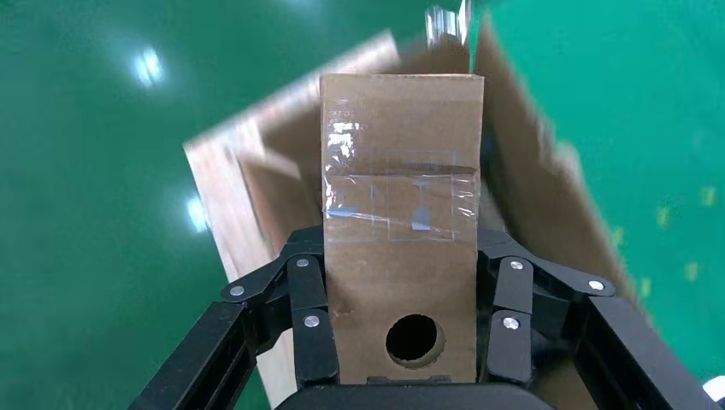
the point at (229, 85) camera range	59.6 centimetres
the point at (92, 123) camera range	64.3 centimetres
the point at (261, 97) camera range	58.7 centimetres
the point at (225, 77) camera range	59.8 centimetres
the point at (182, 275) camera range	62.1 centimetres
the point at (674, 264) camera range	48.2 centimetres
